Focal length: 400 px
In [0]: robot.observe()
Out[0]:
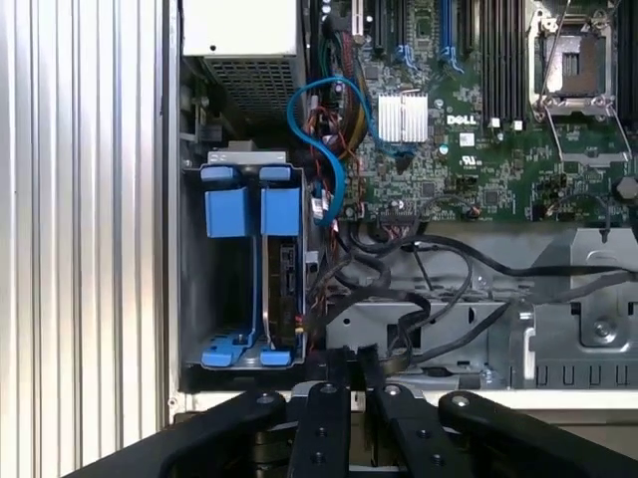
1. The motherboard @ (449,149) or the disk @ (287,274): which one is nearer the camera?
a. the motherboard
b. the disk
b.
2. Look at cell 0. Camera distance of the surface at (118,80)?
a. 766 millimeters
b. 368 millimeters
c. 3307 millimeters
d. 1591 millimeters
b.
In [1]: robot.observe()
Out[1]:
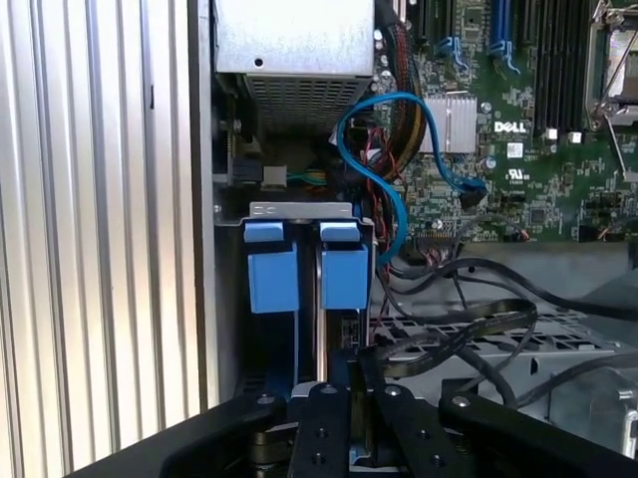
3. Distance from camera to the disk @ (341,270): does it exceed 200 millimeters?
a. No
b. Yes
a.
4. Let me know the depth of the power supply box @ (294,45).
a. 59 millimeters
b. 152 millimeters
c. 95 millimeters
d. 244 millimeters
b.
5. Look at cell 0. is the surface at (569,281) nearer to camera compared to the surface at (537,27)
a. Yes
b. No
a.
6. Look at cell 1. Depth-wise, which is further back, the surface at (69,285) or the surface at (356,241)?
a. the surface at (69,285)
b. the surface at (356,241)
a.
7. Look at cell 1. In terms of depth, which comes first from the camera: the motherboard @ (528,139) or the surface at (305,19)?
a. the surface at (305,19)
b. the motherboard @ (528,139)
a.
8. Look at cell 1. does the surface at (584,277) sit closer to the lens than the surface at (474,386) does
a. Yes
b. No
b.
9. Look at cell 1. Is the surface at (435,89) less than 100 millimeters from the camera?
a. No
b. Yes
a.
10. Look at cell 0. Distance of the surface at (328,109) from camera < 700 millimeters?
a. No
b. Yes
b.
